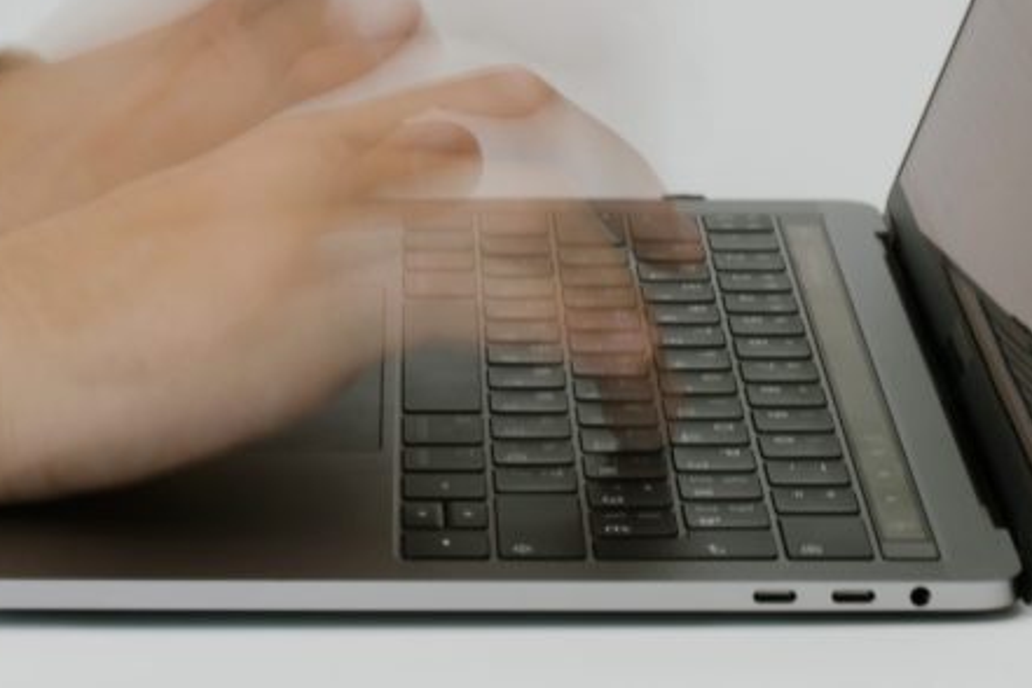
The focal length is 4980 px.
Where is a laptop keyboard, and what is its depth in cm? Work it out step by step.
Location: (623, 394)
Edges: (408, 331), (906, 480)
Apparent size = √((906 - 408)² + (480 - 331)²) = 520 px
Physical size ≈ 10.4 cm
Distance = focal length · physical size / apparent size = 4980 · 10.4 / 520 = 99.6 cm
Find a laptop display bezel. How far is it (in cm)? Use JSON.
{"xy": [944, 279], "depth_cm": 104.5}
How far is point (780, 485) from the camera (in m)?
0.950
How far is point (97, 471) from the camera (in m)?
0.953
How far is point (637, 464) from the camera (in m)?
0.959
